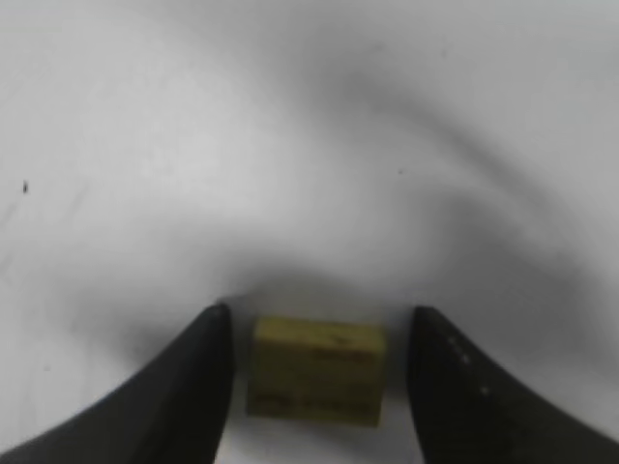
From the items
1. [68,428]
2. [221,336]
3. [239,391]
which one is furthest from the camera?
[239,391]

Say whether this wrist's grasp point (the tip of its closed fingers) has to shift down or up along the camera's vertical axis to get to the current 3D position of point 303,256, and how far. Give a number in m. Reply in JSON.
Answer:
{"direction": "up", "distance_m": 0.021}

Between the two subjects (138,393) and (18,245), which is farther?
(18,245)

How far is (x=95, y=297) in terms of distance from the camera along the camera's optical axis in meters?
0.125

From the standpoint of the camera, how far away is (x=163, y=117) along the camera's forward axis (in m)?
0.117

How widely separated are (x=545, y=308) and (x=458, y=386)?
51 millimetres

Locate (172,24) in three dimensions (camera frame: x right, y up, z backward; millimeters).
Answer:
(-32, 45, -114)

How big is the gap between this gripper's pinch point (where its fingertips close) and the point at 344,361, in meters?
0.010

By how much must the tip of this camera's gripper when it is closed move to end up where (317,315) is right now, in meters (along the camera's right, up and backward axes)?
(0.000, 0.005, -0.004)

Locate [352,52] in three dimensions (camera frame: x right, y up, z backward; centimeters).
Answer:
(1.0, 3.8, -11.4)

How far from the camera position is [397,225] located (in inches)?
4.74

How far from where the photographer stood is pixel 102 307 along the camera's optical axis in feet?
0.412

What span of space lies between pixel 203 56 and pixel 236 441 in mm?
101

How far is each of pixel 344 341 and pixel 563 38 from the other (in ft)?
0.289

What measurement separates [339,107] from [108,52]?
0.057 m

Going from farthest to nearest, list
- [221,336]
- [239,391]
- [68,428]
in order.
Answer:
[239,391]
[221,336]
[68,428]

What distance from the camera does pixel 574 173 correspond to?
0.385 ft

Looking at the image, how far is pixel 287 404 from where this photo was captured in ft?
0.375

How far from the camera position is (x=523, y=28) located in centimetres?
11.2

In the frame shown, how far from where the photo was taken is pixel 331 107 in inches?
4.57

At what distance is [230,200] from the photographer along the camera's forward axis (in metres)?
0.120

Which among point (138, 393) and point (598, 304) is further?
point (598, 304)

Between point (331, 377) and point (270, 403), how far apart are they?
0.63 inches

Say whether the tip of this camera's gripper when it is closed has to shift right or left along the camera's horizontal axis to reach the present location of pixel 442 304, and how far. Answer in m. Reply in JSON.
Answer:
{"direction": "right", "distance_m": 0.032}

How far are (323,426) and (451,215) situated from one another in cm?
6.6

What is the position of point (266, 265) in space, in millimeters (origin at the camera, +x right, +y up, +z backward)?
(-11, -13, -123)

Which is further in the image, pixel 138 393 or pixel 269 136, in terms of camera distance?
pixel 269 136
